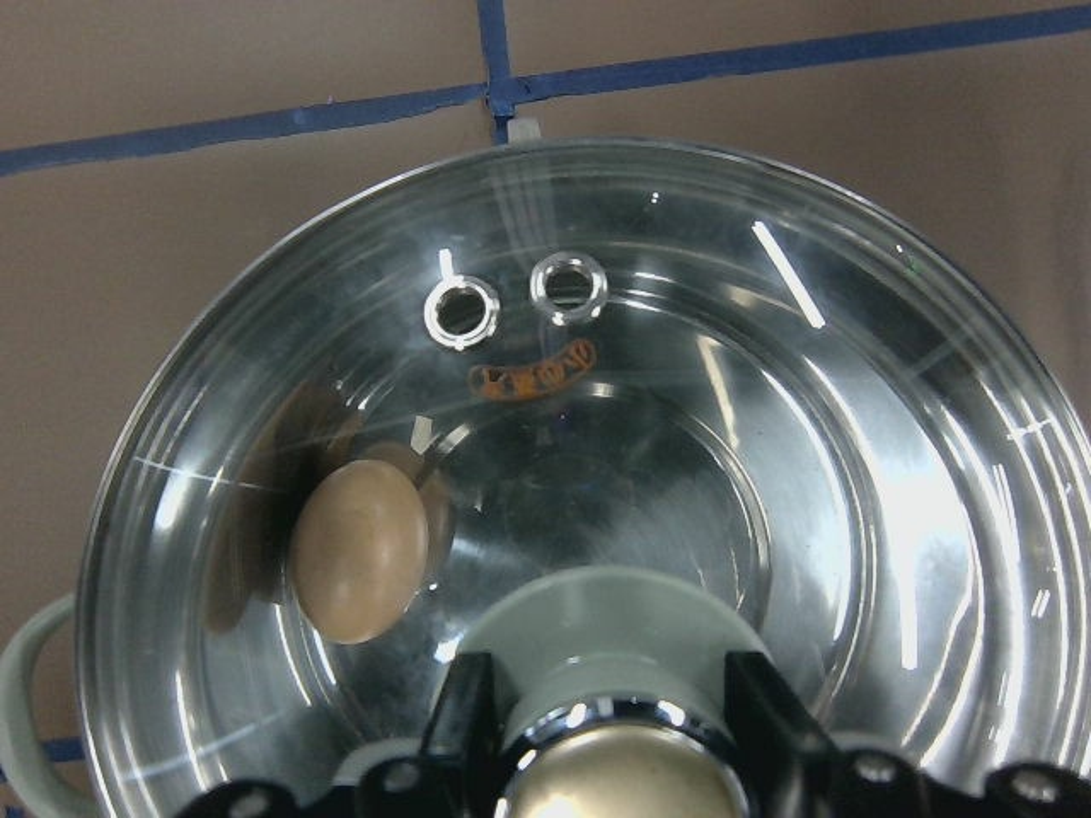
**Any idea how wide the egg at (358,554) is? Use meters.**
0.041 m wide.

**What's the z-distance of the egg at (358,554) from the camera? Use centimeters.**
I'd estimate 23.8 cm.

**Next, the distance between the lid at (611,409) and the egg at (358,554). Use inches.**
approx 3.7 in

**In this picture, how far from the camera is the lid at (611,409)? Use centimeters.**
It's about 26.6 cm away.

